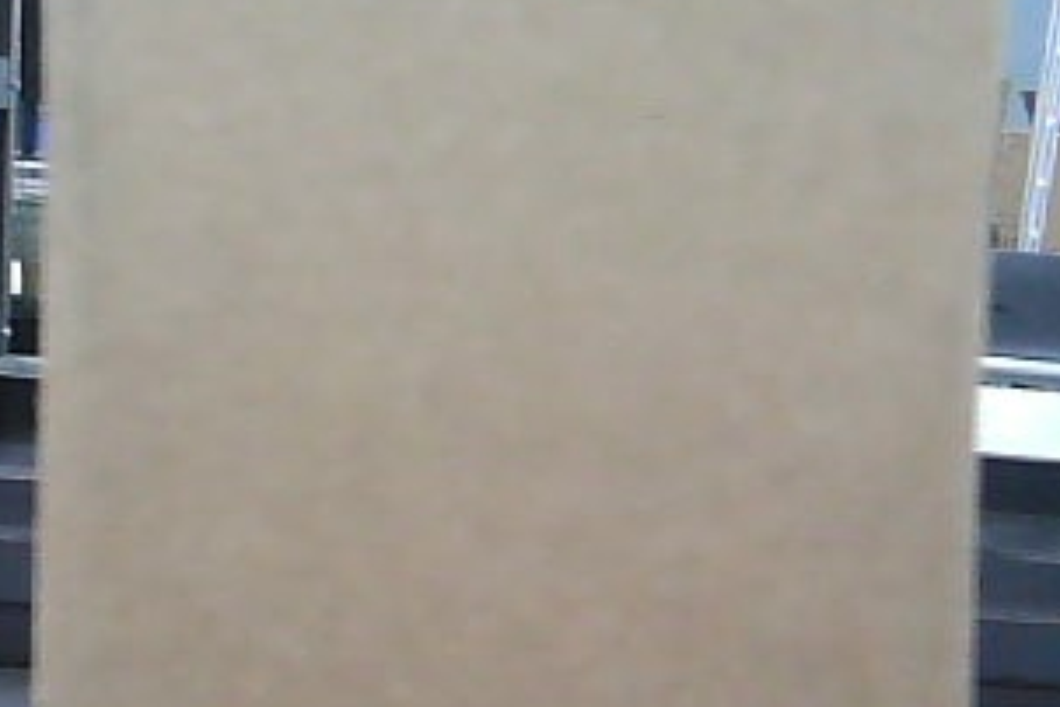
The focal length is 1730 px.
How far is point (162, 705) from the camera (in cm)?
9.3
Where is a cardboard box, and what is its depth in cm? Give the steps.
Location: (505, 449)
Edges: (39, 511), (973, 516)
Apparent size = √((973 - 39)² + (516 - 511)²) = 934 px
Real size ≈ 5.1 cm
Distance from the camera = focal length × real size / apparent size = 1730 × 5.1 / 934 = 9.4 cm
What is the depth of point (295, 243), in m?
0.092
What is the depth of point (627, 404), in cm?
9.3
